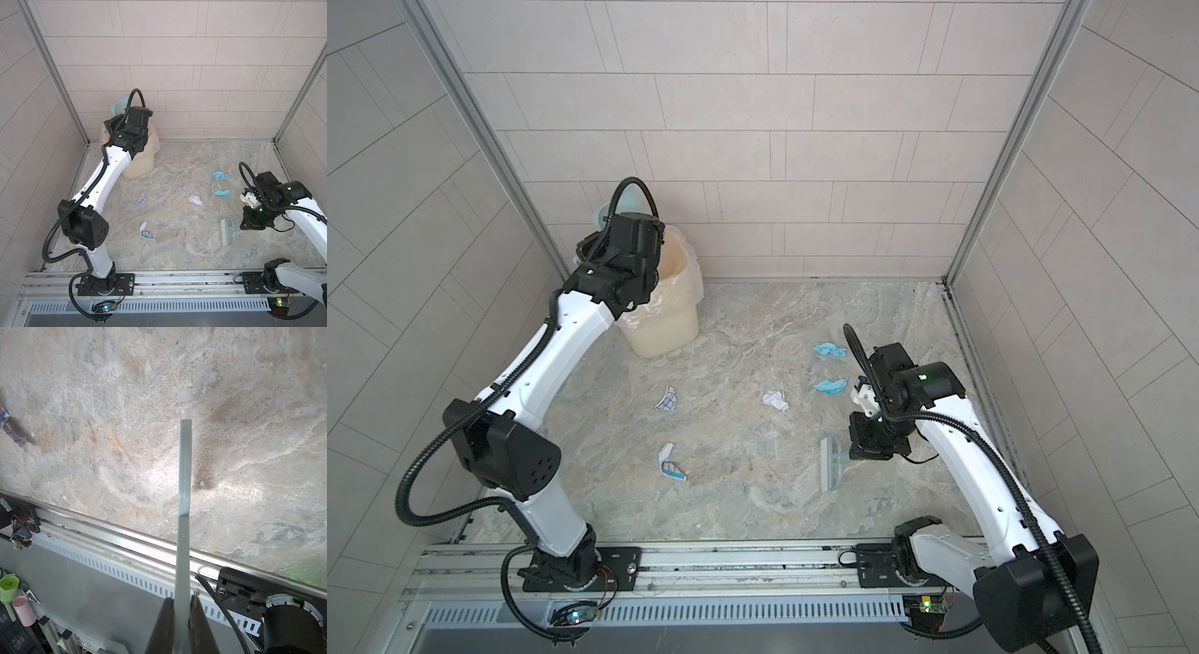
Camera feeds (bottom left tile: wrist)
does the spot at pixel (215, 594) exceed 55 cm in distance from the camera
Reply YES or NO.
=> NO
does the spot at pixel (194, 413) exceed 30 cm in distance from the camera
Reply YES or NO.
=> NO
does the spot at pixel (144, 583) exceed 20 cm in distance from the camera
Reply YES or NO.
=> YES
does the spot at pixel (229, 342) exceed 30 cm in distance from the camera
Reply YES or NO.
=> NO
